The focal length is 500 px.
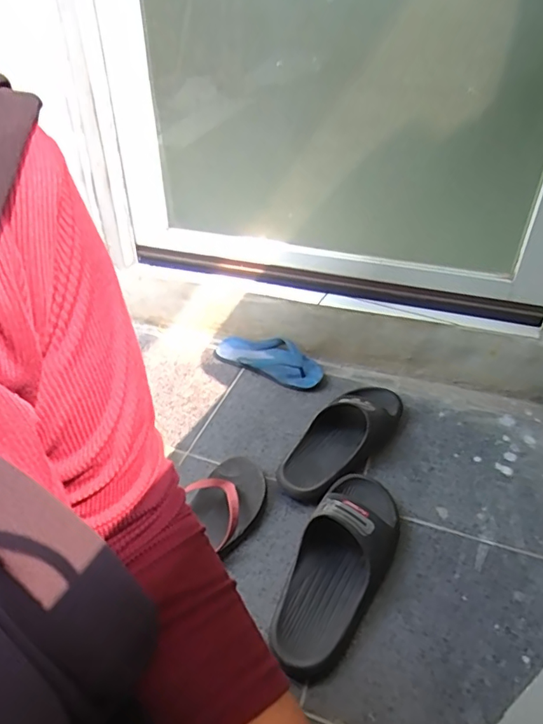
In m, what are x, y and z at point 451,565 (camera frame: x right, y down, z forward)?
(0.249, 0.281, 0.691)

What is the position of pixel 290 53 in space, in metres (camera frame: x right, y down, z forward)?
(0.033, -0.532, 0.864)

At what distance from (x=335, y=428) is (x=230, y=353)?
1.015ft

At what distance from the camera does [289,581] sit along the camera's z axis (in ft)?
2.12

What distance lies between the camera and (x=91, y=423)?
249mm

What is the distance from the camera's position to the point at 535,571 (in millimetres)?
686

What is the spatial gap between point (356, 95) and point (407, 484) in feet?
2.15

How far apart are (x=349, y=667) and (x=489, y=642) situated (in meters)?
0.18

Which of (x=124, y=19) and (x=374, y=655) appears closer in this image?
(x=374, y=655)

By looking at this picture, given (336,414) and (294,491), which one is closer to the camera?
(294,491)

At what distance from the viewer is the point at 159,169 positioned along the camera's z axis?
100.9 cm

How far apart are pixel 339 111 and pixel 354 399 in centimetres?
50.8

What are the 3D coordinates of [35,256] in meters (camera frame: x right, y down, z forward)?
(-0.091, -0.041, 0.194)

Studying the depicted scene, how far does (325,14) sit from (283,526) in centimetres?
81.5

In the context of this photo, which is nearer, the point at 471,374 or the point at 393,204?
the point at 471,374

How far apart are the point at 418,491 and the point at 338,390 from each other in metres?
0.26

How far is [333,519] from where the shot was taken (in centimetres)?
65.5

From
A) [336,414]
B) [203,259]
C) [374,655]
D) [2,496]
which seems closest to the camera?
[2,496]

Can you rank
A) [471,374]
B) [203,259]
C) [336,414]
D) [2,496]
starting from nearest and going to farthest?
[2,496], [336,414], [471,374], [203,259]

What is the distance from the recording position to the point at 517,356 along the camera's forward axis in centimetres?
89.6

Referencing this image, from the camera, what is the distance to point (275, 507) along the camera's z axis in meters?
0.77

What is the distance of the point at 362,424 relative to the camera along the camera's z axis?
84.6 centimetres

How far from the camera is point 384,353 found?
999mm
